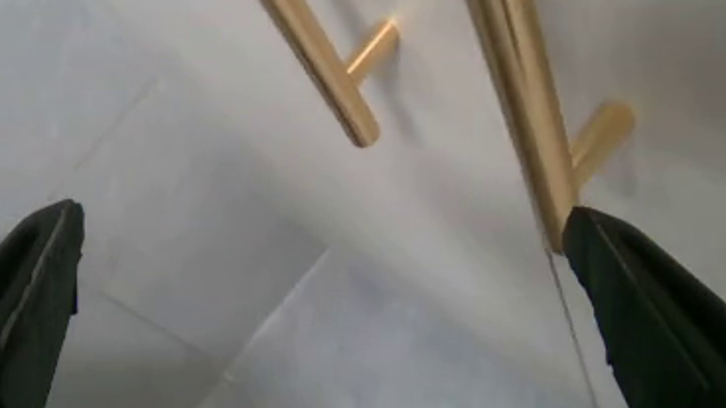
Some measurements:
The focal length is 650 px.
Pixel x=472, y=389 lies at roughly 75.8 cm from the camera.
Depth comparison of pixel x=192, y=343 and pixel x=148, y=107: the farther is pixel x=192, y=343.
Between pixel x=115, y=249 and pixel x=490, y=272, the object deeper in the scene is pixel x=115, y=249.
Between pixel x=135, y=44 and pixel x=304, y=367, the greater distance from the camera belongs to pixel x=304, y=367.
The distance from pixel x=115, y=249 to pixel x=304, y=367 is 31.7 cm.
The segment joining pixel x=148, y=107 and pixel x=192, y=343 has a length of 33.2 cm.
